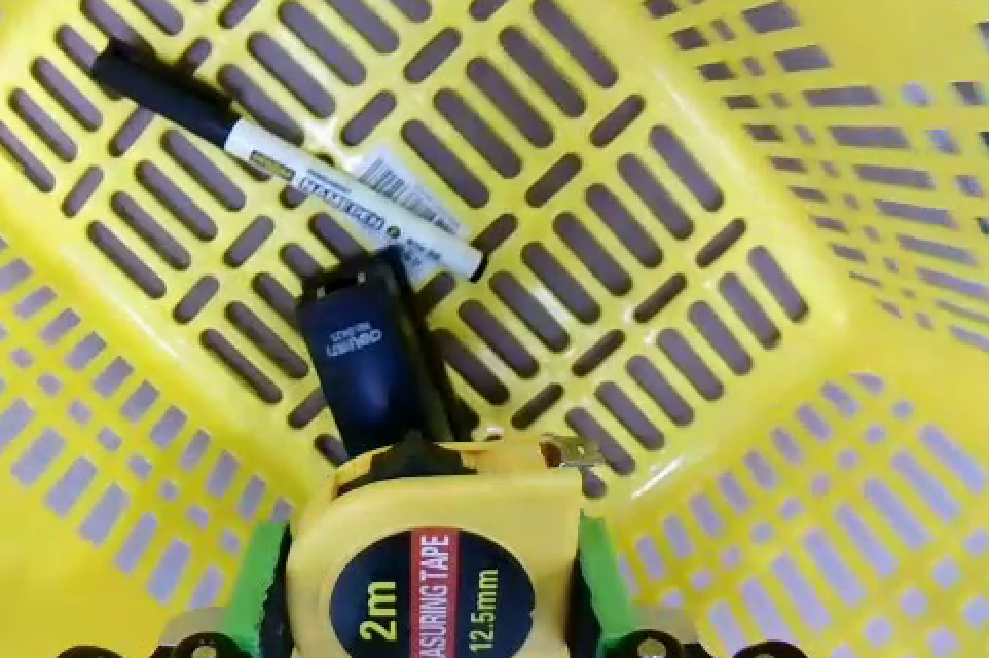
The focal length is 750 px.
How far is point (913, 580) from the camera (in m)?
0.161
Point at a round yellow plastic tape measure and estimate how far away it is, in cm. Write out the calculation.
Position in the image: (428, 578)
Endpoints: (288, 575), (570, 575)
Size in pixels = 570 - 288 = 282 px
Real size ≈ 4.9 cm
Depth = focal length · real size / size in pixels = 750 · 4.9 / 282 = 13.0 cm
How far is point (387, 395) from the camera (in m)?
0.209
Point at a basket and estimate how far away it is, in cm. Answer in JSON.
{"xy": [735, 75], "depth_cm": 18.4}
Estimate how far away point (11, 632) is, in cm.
14.1
